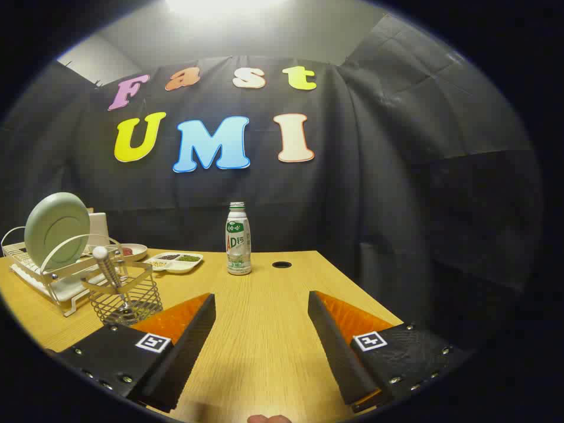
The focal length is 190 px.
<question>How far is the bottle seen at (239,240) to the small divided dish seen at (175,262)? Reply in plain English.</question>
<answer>Around 0.216 m, point to point.</answer>
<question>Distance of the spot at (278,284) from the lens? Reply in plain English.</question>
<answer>0.382 m, roughly.</answer>
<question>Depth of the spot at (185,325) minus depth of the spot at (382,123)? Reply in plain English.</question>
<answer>Around -0.595 m, I think.</answer>
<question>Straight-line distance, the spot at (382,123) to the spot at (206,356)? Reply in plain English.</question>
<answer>They're about 0.978 m apart.</answer>
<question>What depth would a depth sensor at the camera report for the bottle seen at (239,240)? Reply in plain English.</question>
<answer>That's 0.433 m.</answer>
